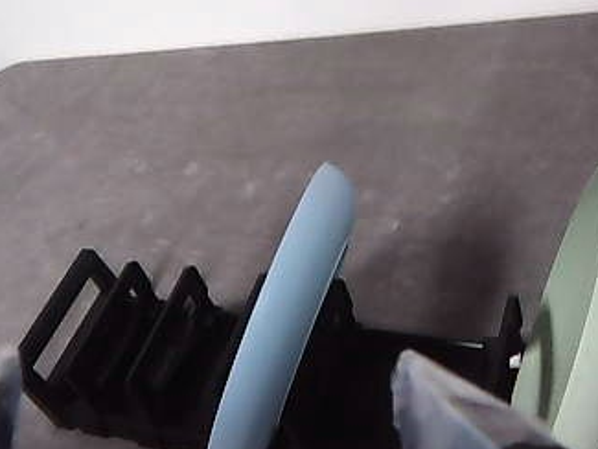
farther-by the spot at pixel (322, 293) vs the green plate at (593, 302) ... 95 millimetres
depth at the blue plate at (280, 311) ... 403 millimetres
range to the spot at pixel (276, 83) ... 848 millimetres
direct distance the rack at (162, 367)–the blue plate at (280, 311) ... 229 millimetres
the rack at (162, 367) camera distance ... 603 millimetres
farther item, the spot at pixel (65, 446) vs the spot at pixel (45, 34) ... The spot at pixel (45, 34)
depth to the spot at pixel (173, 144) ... 832 millimetres
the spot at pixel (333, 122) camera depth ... 771 millimetres
